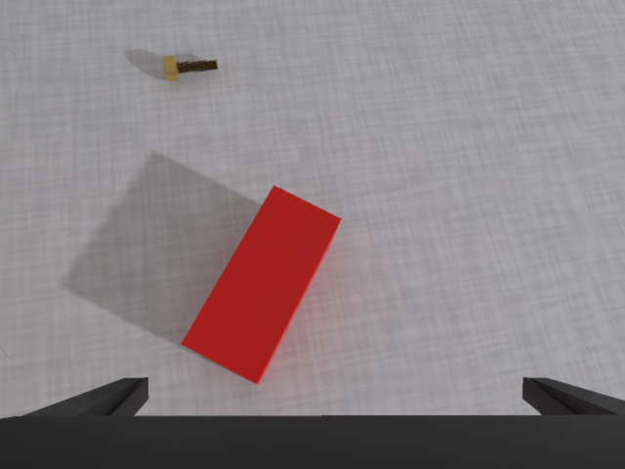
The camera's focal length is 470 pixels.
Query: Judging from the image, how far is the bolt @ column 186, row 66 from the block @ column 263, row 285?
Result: approx. 15.9 cm
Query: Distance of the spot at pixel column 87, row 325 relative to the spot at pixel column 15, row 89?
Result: approx. 15.9 cm
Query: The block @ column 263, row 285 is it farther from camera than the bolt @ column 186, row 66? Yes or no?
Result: no
